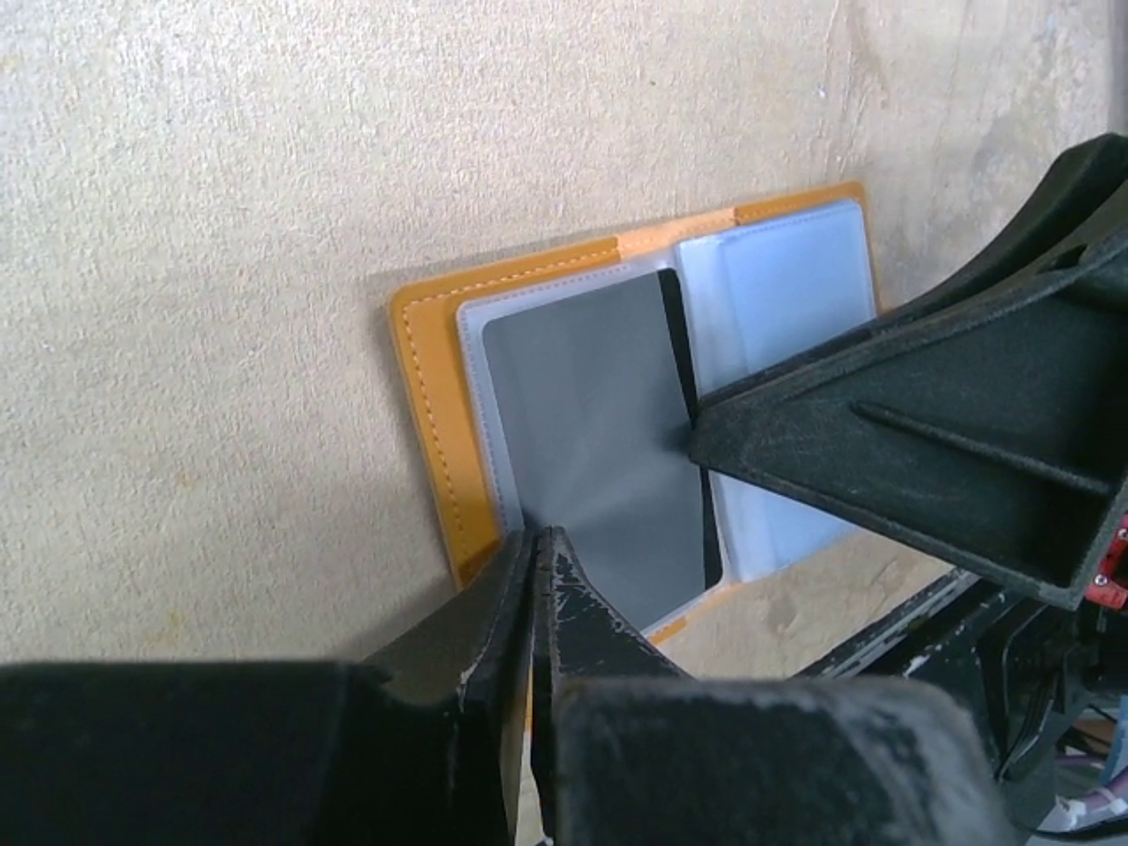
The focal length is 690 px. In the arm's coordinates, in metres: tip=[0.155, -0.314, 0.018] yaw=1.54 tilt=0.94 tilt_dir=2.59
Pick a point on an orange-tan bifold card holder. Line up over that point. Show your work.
Orange-tan bifold card holder: pixel (557, 365)
Spot straight below the gripper: (514, 536)
Error right in the picture ≈ 0.008 m
Error up in the picture ≈ 0.038 m
Picture right, in the arm's axes = (cos(yaw), sin(yaw)) = (cos(1.54), sin(1.54)) = (0.031, 1.000)
Picture up, in the arm's axes = (-sin(yaw), cos(yaw)) = (-1.000, 0.031)
Move = error right * picture right + error up * picture up = 0.008 * (0.031, 1.000) + 0.038 * (-1.000, 0.031) = (-0.038, 0.009) m
Target = tip + move = (0.155, -0.314) + (-0.038, 0.009) = (0.117, -0.305) m
Length of the move = sqrt((-0.038)^2 + 0.009^2) = 0.039 m
Lined up to begin with (within 0.02 m)? 0.039 >= 0.02, so no
